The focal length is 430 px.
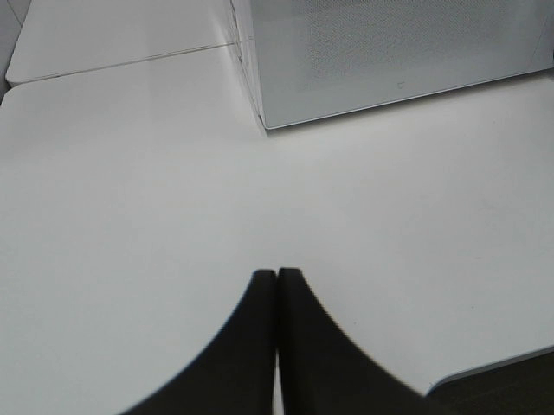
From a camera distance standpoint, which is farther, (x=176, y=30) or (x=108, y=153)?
(x=176, y=30)

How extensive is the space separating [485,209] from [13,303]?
1.561ft

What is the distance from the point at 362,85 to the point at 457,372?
1.054ft

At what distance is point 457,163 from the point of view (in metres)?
0.486

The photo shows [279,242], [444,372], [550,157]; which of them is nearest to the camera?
[444,372]

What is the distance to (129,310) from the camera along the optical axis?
15.72 inches

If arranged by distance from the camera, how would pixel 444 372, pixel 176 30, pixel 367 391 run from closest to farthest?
pixel 367 391
pixel 444 372
pixel 176 30

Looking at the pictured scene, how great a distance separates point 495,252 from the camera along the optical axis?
1.334 feet

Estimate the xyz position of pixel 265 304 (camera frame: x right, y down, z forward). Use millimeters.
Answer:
(-2, 26, 95)

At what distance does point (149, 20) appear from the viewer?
791 mm

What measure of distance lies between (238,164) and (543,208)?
0.329m

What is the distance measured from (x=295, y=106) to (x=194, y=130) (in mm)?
146

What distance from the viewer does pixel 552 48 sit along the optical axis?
0.544 metres

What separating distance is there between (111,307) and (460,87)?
1.637 ft

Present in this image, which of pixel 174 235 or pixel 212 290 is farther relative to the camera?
pixel 174 235

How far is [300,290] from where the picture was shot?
10.2 centimetres

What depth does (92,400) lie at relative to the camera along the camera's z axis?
1.141ft

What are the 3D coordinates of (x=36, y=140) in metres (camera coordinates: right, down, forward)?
(-0.323, -0.065, 0.585)

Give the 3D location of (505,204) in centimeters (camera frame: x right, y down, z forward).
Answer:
(23.5, 1.6, 44.2)

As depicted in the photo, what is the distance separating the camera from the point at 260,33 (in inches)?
16.90

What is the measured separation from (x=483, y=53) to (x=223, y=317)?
16.94 inches

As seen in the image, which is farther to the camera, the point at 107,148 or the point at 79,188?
the point at 107,148

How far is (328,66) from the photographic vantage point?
478 mm
